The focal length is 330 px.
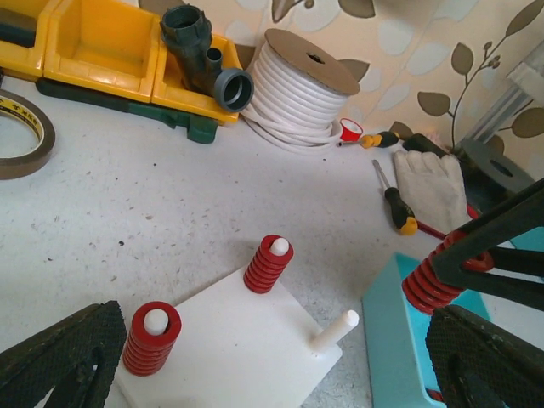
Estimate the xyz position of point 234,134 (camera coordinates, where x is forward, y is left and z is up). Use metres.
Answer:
(0.512, 0.067, 0.113)

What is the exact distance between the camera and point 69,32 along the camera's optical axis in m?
0.44

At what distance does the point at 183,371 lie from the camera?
0.784ft

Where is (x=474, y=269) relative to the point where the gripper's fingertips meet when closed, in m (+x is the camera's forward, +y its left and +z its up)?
(0.082, -0.106, 0.000)

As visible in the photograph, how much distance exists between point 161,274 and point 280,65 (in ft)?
1.13

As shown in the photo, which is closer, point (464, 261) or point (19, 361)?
point (19, 361)

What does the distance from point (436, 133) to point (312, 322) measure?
72.2cm

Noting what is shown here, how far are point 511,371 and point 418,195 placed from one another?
559mm

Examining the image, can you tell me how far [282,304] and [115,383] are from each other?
0.15 meters

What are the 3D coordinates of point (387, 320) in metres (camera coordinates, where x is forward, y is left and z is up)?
(0.309, -0.103, -0.105)

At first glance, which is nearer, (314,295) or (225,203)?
(314,295)

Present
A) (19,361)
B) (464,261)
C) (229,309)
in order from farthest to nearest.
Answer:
(229,309) > (464,261) > (19,361)

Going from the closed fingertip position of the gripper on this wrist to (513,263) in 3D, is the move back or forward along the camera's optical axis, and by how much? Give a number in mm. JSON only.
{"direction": "forward", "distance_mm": 95}

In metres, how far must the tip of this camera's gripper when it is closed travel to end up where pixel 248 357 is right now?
0.19

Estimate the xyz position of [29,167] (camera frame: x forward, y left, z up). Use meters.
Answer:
(0.304, 0.231, 0.038)

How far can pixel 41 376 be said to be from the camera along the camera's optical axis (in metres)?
0.07

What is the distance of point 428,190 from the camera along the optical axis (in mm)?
605

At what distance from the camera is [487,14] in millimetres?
648

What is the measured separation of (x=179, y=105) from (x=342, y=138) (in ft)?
1.07

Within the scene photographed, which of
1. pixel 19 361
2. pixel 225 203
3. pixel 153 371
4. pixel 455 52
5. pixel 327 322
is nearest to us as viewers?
pixel 19 361

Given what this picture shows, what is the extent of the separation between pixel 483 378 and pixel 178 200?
339 millimetres

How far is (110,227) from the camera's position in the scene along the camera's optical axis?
314mm

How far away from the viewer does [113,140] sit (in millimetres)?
397

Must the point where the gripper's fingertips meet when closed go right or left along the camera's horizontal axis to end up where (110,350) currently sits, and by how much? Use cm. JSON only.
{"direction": "left", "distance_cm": 4.7}

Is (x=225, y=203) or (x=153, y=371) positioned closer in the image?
(x=153, y=371)

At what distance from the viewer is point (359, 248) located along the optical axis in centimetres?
43.8

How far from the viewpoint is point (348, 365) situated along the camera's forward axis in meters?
0.31
